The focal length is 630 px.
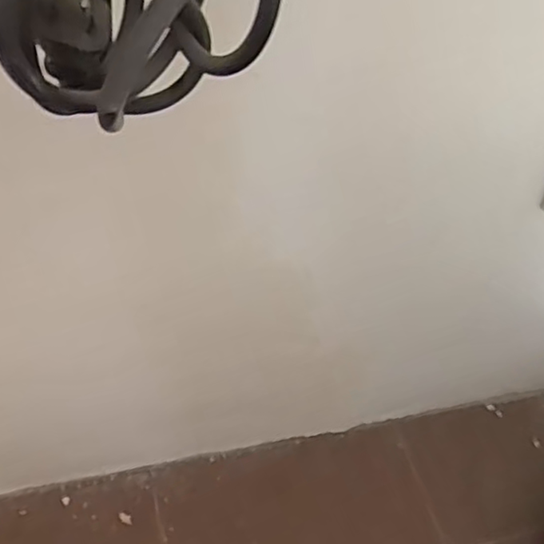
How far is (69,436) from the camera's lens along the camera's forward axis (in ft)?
2.490

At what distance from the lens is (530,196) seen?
0.599 metres

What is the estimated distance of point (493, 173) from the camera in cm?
61.3

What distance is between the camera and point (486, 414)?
0.840 metres

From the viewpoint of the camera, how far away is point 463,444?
0.808m

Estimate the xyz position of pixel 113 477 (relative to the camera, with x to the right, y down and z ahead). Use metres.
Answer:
(-0.196, 0.256, 0.775)

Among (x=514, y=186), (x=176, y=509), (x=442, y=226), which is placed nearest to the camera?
(x=514, y=186)

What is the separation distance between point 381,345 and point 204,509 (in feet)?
0.950

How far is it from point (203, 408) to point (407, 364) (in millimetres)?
266

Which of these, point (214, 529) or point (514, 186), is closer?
point (514, 186)

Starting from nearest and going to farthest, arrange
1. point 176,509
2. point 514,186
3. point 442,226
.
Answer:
point 514,186 → point 442,226 → point 176,509

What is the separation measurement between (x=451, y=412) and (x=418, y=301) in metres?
0.217

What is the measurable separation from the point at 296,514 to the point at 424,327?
0.268 m

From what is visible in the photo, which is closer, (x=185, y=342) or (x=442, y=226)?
(x=442, y=226)

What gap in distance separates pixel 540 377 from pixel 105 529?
61.9 centimetres

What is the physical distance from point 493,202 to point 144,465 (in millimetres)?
519

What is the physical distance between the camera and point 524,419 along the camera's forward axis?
32.62 inches

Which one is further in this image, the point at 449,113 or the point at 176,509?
the point at 176,509

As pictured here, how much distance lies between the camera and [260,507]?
0.728 meters

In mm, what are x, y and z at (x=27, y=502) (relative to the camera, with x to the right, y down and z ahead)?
(-292, 277, 752)

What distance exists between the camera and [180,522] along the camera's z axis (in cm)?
72.5

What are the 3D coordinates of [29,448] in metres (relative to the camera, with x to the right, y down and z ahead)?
(-0.284, 0.209, 0.743)

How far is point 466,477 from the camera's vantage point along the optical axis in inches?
30.85
